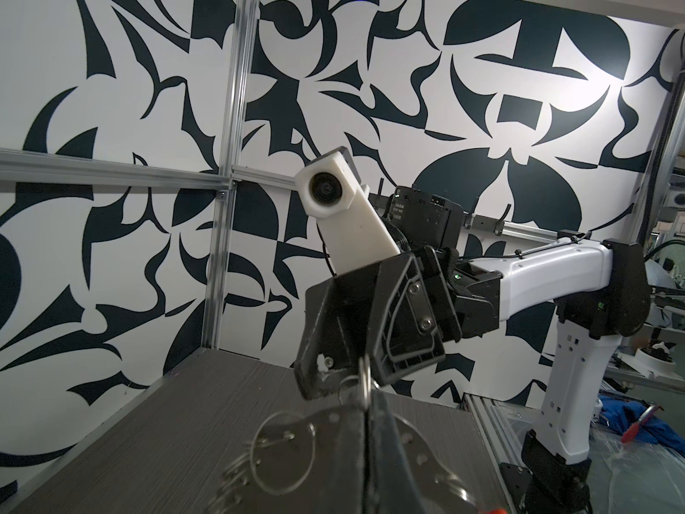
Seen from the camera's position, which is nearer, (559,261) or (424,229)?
(424,229)

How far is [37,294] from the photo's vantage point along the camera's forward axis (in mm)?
427

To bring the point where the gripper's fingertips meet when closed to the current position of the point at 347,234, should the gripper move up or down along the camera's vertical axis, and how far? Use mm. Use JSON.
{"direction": "up", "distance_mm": 62}

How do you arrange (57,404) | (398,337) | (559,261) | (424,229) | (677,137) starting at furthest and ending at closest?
(677,137), (57,404), (559,261), (424,229), (398,337)

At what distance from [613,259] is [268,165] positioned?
2.355 ft

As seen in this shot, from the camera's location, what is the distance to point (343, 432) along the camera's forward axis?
7.5 cm

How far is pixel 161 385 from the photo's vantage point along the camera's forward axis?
0.675 m

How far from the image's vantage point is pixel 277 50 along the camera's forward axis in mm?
709

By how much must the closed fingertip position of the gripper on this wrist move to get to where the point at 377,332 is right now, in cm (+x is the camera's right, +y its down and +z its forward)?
(0.9, -1.6, 3.1)

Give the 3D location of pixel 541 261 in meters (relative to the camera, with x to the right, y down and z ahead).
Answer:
(0.236, 0.004, 0.321)

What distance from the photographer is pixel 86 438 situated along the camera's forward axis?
0.535 meters

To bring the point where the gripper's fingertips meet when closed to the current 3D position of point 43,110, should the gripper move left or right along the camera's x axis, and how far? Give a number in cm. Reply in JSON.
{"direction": "left", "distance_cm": 37.3}

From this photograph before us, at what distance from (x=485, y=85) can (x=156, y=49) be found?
2.225 ft

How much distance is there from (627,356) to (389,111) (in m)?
1.332

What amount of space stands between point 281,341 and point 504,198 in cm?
70.0

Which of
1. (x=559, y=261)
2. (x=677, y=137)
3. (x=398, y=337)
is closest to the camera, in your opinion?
(x=398, y=337)

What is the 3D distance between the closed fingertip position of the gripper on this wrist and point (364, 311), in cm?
10.2

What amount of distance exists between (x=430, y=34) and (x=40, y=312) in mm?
870

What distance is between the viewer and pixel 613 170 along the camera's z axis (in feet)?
2.085

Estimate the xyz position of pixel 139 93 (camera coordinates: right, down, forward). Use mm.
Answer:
(-333, -253, 492)

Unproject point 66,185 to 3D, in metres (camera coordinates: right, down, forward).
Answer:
(-0.380, -0.094, 0.427)

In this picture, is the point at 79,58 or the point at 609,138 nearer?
the point at 79,58

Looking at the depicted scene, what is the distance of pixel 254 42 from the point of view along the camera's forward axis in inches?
28.12

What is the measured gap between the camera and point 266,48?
0.712m

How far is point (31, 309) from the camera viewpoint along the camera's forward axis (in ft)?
1.397

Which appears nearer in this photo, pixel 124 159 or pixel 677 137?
pixel 124 159

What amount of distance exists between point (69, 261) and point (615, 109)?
1.106 meters
